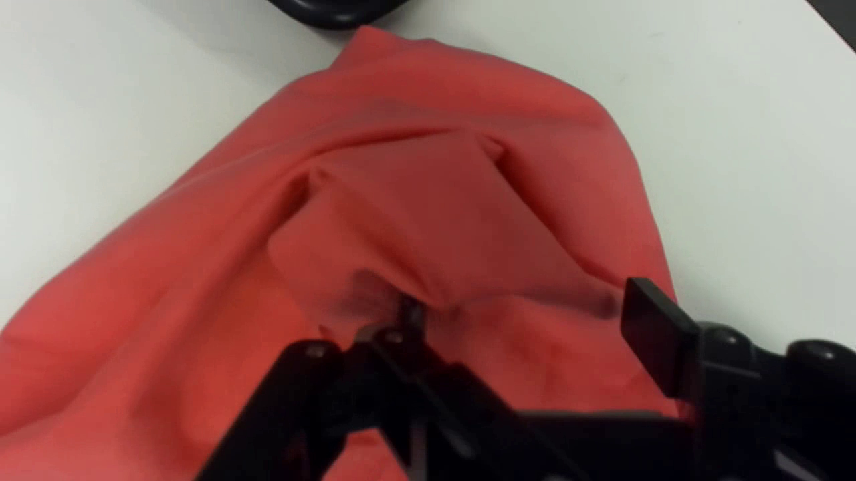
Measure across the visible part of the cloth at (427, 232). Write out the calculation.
Actual size ≈ 23.5 cm
Opposite edges: (45, 285), (647, 203)
Size in the image = √((647 − 45)² + (285 − 203)²) = 608 px
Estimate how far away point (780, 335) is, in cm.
32.0
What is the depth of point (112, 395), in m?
0.144
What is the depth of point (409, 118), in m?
0.161
